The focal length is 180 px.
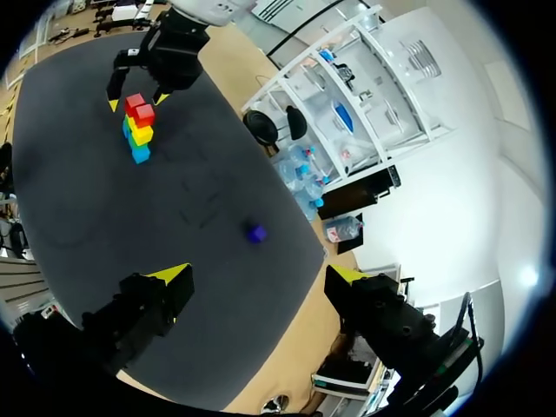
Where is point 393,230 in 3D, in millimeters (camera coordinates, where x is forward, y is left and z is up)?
(1893, -1589, -356)

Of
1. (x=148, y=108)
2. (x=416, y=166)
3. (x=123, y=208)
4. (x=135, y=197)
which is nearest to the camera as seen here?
(x=148, y=108)

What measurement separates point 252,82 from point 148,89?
2082 mm

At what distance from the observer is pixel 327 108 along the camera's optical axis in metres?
1.311

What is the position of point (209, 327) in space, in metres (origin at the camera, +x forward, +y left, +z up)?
(0.308, 0.119, -0.265)

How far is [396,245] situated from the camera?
1.921m

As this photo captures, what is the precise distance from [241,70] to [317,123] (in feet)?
4.670

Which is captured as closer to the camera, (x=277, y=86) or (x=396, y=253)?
(x=277, y=86)

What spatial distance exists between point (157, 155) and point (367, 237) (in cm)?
246.2

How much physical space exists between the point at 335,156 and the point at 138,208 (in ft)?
4.812

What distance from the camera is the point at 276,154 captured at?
1.536m

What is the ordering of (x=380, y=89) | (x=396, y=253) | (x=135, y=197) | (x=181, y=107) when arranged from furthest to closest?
(x=396, y=253) > (x=380, y=89) > (x=181, y=107) > (x=135, y=197)

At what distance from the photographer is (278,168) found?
1.300 metres

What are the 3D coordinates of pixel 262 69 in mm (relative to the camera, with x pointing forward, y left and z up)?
(2325, 57, 2087)

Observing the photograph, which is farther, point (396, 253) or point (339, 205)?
point (396, 253)

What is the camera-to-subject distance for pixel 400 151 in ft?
4.541

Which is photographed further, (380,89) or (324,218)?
(324,218)

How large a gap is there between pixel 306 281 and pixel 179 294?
528 mm

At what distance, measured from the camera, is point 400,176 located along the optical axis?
1.615 m

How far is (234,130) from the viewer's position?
1.705 ft

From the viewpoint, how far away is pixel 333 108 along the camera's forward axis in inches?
48.91

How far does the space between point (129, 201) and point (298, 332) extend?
161.9 centimetres

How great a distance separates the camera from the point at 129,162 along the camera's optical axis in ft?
0.979
